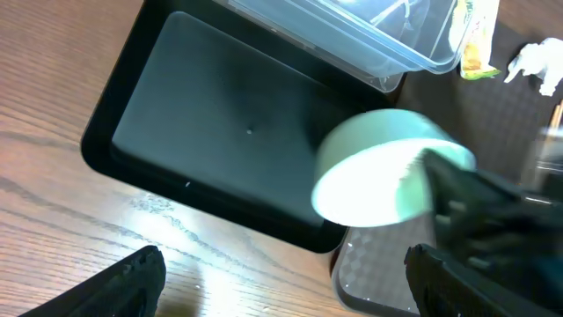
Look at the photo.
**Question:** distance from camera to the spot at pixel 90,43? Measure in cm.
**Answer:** about 28.0 cm

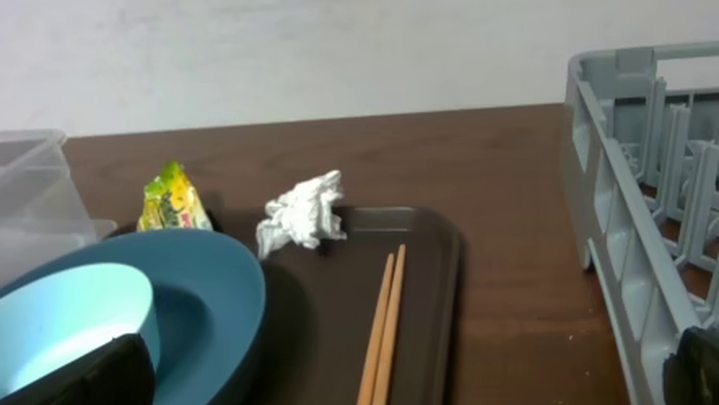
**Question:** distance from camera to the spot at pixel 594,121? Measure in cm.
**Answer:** about 31.3 cm

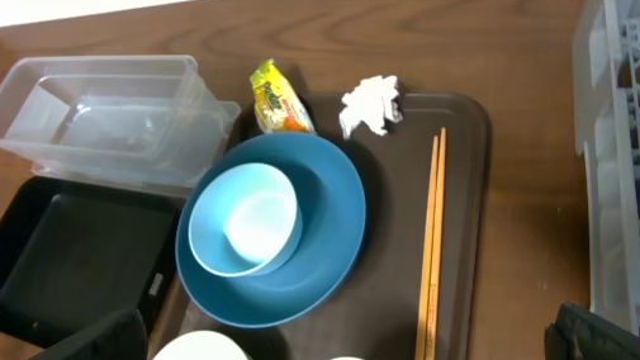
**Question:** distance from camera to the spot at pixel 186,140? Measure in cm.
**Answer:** about 47.2 cm

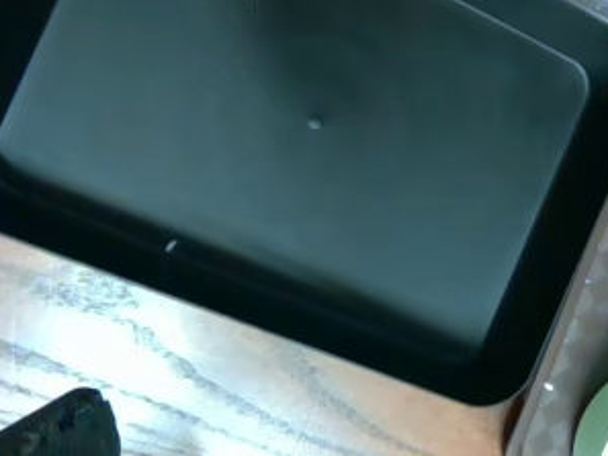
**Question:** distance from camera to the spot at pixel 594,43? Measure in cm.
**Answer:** about 30.7 cm

